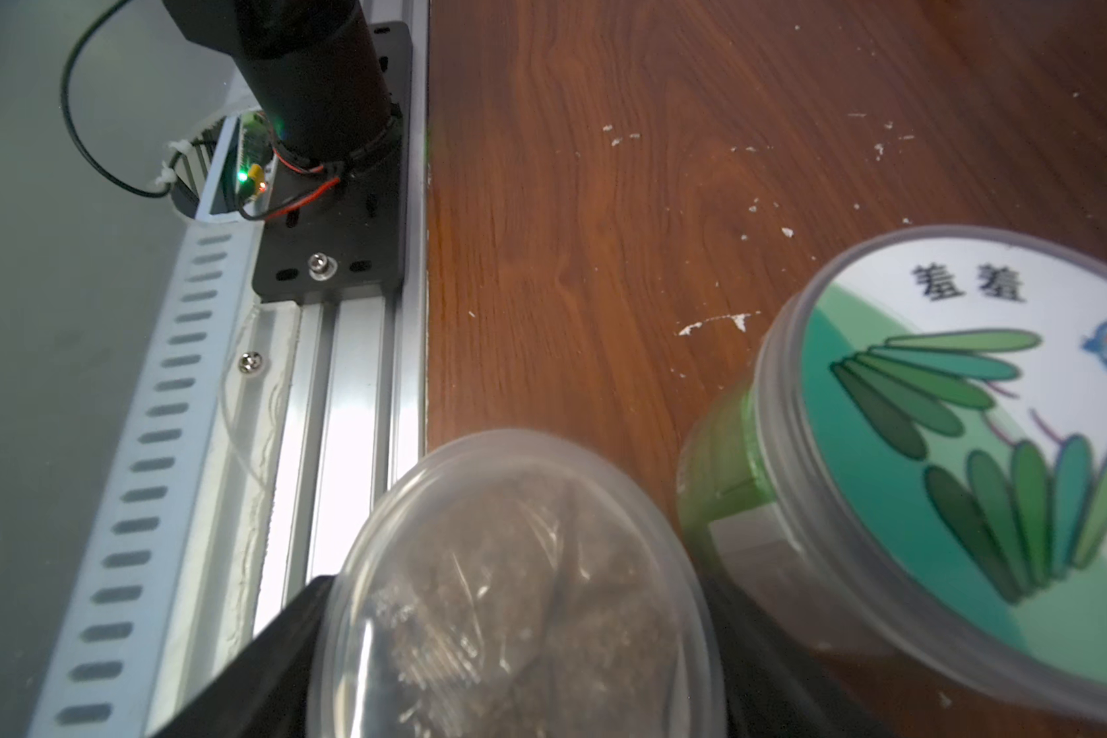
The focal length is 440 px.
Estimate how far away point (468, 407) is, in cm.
18.4
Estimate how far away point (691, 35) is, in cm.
29.1
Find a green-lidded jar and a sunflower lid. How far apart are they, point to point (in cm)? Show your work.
Green-lidded jar: pixel (897, 476), depth ≈ 8.0 cm
Sunflower lid: pixel (958, 355), depth ≈ 8.8 cm
Gap across the image ≈ 2.8 cm
Depth gap = 8.8 - 8.0 = 0.8 cm
Straight-line distance = sqrt(gap across the image^2 + depth gap^2) = sqrt(2.8^2 + 0.8^2) = 2.9 cm
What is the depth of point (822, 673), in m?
0.063
